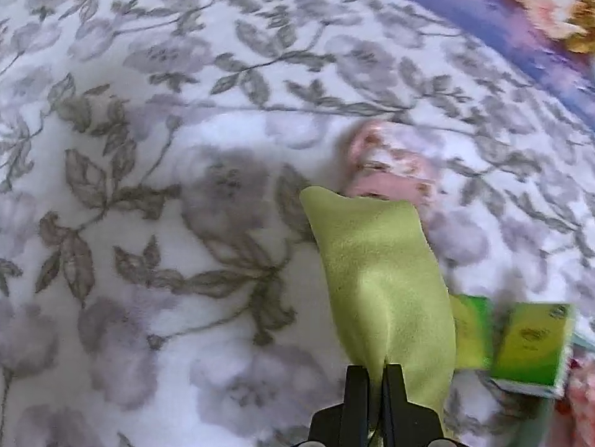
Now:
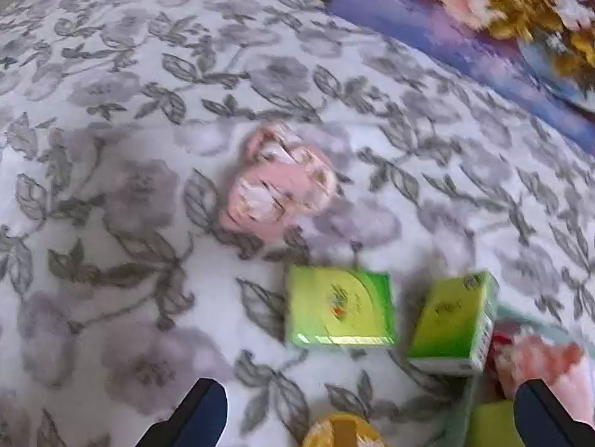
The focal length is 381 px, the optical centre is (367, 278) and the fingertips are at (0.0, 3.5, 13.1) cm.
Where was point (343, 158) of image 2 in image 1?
[435, 165]
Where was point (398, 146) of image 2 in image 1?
[485, 159]
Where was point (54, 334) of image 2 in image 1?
[128, 348]
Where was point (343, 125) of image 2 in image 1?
[439, 131]
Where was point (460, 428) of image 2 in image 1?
[535, 444]
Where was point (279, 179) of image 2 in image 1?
[389, 191]
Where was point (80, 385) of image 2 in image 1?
[164, 407]
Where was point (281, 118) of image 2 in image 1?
[375, 114]
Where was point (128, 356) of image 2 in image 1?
[222, 375]
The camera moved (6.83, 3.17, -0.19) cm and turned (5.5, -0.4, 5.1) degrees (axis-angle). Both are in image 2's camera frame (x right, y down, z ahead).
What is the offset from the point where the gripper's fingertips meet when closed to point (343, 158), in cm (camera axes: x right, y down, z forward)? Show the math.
Same point in image 1: (435, 165)
Lens distortion: small
Without the rotation = (435, 165) rotated by (-5.5, 0.4, -5.1) degrees = (428, 198)
Disparity in x = 428 − 343 = 85 px
Pixels from centre = 428 − 367 = 61 px
Depth = (focal length × move right − pixels from centre × move ahead) / disparity = (381 × 6.83 − 61 × (-0.19)) / 85 = (2602.23 − (-11.59)) / 85 = 2613.82 / 85 = 30.8 cm
Right of the camera ≈ -2.1 cm
Down from the camera ≈ -10.0 cm
From the fingertips = (right, down, depth) − fingertips = (-2.1, -10.0, 30.8) − (0.0, 3.5, 13.1) = (-2.1, -13.5, 17.7) cm
Is that point where the fingertips would close? no
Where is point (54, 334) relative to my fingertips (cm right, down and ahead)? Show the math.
Same point in image 1: (128, 348)
Lens distortion: too large to triangulate
Depth by eye ≈ 17.3 cm
Right of the camera ≈ -19.2 cm
Down from the camera ≈ 3.4 cm
From the fingertips = (right, down, depth) − fingertips = (-19.2, 3.4, 17.3) − (0.0, 3.5, 13.1) = (-19.2, -0.1, 4.2) cm
Is that point where the fingertips would close? no
